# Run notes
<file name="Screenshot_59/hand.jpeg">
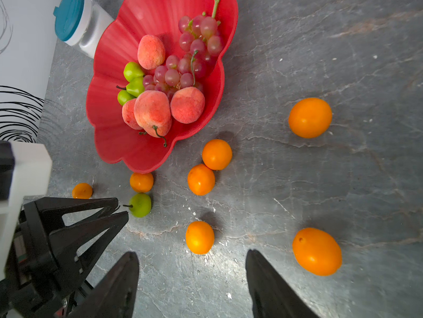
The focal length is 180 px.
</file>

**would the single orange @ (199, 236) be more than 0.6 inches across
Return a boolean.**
True

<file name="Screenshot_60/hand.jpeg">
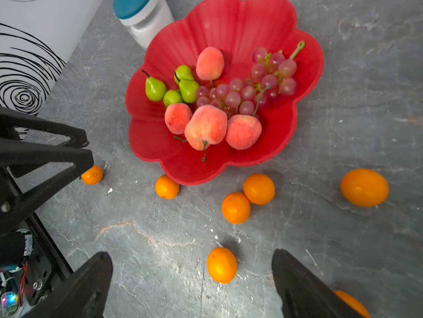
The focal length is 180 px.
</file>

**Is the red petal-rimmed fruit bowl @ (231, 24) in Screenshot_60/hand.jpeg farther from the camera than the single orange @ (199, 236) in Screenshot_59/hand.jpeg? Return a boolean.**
True

